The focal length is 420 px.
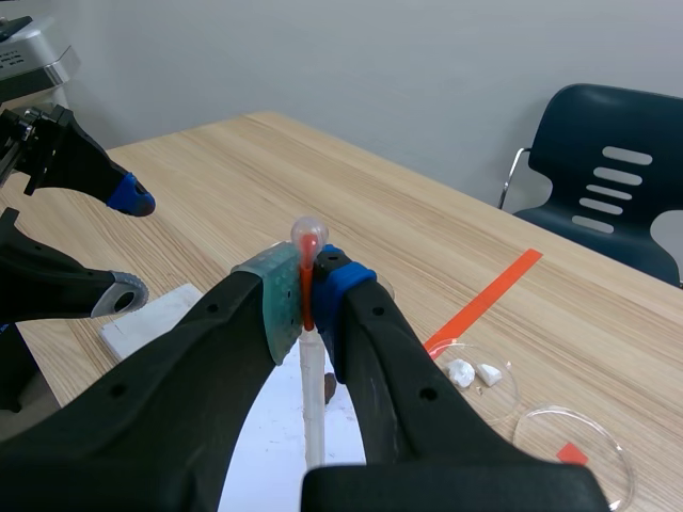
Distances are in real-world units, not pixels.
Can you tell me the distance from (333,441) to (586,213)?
3.444 ft

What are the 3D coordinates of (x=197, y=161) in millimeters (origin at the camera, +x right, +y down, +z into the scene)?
(-266, -164, 738)

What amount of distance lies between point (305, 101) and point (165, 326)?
2.998 feet

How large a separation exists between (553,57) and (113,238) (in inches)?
40.92

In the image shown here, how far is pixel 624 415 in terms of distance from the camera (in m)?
0.376

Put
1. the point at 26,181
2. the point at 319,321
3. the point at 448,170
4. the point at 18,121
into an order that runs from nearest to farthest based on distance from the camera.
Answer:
1. the point at 319,321
2. the point at 18,121
3. the point at 26,181
4. the point at 448,170

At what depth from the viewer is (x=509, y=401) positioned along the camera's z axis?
382 millimetres

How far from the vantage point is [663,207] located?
3.305ft

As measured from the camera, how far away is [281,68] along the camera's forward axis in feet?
3.657

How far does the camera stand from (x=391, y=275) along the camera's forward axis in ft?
1.694

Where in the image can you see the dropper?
[311, 368]

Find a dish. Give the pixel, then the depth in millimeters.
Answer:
[482,401], 381 millimeters

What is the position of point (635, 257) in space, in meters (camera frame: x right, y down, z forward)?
(0.718, 0.009, 1.032)

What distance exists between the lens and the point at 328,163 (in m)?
0.759

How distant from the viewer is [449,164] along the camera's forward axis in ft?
4.086

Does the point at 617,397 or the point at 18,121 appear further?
the point at 617,397

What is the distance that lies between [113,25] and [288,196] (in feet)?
2.641

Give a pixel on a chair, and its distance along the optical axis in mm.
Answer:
(608,187), 1048 mm

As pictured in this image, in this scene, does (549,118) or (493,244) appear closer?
(493,244)

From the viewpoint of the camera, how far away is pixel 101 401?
61mm
